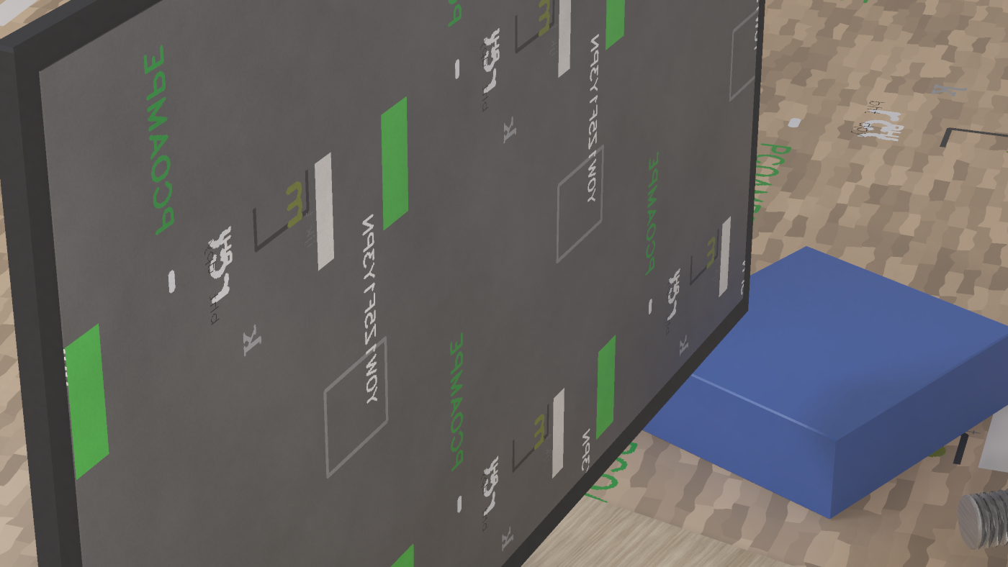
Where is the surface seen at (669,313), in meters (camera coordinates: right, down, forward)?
(0.070, 0.013, 1.075)

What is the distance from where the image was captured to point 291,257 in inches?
30.05

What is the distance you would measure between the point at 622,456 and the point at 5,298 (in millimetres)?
367

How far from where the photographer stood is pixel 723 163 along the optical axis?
3.600 ft

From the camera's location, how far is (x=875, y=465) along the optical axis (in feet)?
3.948

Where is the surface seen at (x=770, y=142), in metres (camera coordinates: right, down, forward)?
(0.164, -0.087, 1.568)

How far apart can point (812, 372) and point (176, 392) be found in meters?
0.560

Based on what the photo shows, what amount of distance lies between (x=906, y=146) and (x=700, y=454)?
0.398m

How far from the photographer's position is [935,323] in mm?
1268

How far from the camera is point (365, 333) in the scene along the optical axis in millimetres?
819

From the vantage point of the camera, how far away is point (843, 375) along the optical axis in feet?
4.006

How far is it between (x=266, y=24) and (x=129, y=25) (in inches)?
2.73

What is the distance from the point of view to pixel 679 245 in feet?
3.505

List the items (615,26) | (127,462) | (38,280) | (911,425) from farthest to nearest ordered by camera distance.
(911,425)
(615,26)
(127,462)
(38,280)

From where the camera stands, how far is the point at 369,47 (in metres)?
0.779

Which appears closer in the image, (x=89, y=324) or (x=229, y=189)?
(x=89, y=324)

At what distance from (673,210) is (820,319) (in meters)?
0.240

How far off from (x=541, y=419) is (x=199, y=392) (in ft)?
0.858

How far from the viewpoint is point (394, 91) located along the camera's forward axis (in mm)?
801

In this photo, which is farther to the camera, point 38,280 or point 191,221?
point 191,221

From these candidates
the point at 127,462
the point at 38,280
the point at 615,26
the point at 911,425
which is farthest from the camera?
the point at 911,425

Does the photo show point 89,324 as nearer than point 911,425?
Yes

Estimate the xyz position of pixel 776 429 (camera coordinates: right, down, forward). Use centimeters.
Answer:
(12.8, 6.9, 119.4)
